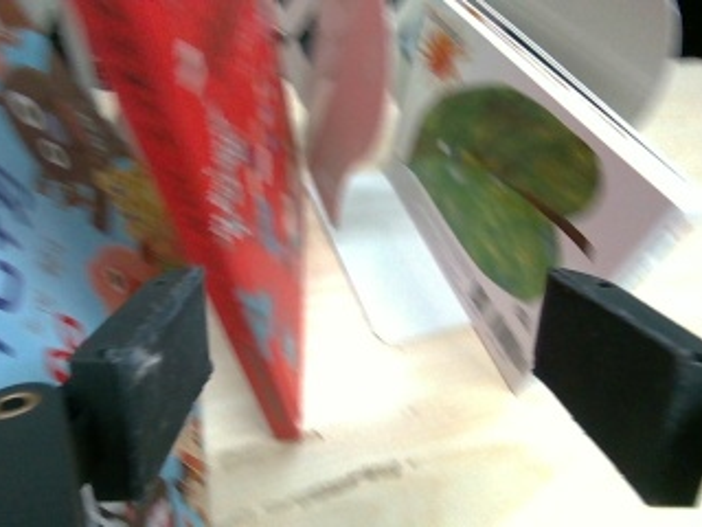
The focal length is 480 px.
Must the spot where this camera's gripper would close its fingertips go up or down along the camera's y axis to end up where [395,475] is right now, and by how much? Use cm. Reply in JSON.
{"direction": "down", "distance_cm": 8.5}

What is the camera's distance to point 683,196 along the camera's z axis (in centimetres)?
15.4

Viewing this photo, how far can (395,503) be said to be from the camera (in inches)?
7.89

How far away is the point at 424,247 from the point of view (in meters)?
0.307

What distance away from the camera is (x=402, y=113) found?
30.8 centimetres

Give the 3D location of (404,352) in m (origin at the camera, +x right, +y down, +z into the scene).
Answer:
(0.028, 0.047, 0.251)

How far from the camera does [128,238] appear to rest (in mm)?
201

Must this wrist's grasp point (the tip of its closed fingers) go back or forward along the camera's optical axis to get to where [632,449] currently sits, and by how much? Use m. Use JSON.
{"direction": "back", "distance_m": 0.037}

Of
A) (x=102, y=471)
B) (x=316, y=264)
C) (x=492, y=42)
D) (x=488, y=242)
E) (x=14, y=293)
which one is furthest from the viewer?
(x=316, y=264)

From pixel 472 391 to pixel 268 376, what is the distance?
119mm

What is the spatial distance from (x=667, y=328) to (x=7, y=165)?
17.0cm

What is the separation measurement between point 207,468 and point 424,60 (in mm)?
238

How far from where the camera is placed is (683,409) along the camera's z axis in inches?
2.70

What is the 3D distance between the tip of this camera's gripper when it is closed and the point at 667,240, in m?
0.110

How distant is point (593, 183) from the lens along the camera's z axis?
179 mm

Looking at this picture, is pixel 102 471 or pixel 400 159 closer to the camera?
pixel 102 471

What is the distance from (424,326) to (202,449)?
129 mm

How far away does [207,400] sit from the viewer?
0.216 m

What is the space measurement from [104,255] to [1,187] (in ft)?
0.157

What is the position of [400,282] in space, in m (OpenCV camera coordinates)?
(0.029, 0.011, 0.283)

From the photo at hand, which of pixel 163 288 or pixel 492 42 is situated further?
pixel 492 42

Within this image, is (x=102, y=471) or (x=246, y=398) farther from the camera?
(x=246, y=398)

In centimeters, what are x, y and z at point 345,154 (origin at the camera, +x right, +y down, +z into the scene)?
(-0.3, -5.6, 24.7)

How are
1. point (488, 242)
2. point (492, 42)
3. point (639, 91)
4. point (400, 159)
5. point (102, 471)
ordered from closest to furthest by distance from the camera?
1. point (102, 471)
2. point (639, 91)
3. point (492, 42)
4. point (488, 242)
5. point (400, 159)

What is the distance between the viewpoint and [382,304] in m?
0.269

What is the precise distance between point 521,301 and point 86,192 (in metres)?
0.195

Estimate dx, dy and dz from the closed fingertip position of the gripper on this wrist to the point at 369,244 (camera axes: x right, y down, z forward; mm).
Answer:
(7, -19, 185)
